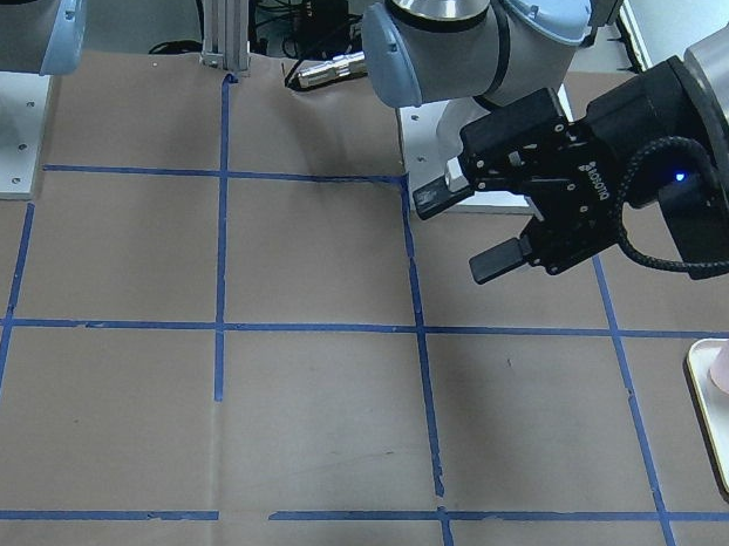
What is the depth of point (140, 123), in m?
1.136
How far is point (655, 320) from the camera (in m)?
0.999
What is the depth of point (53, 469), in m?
0.869
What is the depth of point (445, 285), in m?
1.017
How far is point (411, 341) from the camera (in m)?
0.972
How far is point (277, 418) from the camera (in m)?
0.910
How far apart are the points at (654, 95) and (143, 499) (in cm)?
60.0
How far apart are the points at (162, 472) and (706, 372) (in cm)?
64.0
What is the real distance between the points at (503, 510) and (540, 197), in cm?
43.3
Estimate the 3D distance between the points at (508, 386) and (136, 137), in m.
0.597
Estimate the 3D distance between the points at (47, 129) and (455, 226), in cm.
56.5
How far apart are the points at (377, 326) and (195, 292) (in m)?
0.225
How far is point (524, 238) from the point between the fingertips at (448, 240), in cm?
6.1
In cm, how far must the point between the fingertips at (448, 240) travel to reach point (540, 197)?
6.9
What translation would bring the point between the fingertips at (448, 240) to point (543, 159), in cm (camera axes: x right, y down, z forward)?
4.5, -3.8, -6.4
